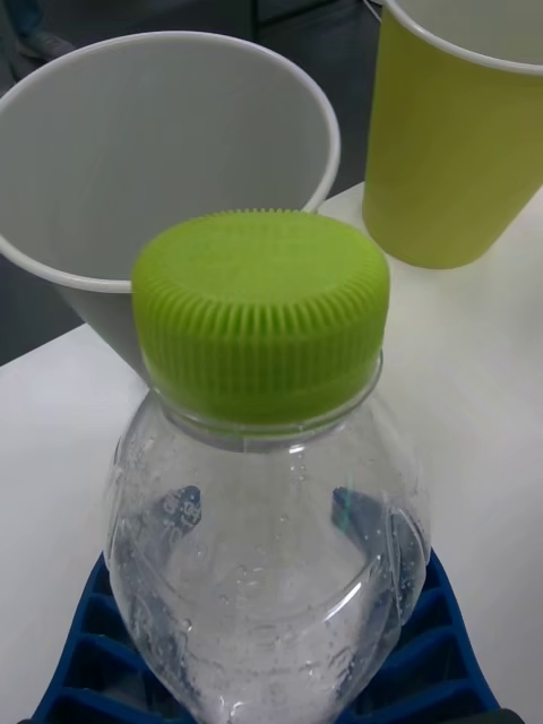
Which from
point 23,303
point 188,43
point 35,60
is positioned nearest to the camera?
point 188,43

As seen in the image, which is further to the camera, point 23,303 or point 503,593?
point 23,303

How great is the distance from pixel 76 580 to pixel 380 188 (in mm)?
449

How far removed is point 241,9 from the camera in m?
1.917

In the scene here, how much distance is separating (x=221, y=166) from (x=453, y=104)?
17.7cm

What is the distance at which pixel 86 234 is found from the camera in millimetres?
338

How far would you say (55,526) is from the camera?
374mm

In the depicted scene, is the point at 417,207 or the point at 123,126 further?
the point at 417,207

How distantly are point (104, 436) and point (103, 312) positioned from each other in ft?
0.684

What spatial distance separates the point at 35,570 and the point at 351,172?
4.729ft

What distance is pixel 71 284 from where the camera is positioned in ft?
0.673

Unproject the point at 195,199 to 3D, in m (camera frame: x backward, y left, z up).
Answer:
(-0.375, 0.063, 0.139)

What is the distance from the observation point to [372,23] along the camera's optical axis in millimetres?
1888

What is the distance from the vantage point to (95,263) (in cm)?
35.4

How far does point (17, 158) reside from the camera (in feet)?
0.886

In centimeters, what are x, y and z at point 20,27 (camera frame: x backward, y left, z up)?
(-171.1, 96.5, 130.5)

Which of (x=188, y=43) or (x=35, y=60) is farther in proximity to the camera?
(x=35, y=60)

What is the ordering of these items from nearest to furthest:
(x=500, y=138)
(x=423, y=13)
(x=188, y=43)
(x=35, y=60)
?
(x=188, y=43)
(x=500, y=138)
(x=423, y=13)
(x=35, y=60)

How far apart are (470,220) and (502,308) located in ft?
0.340

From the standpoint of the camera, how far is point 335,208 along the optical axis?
52.3cm

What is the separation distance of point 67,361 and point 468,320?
16.11 inches

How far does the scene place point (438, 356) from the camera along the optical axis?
439mm

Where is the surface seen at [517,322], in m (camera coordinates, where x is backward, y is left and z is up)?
(-0.454, -0.254, 0.043)
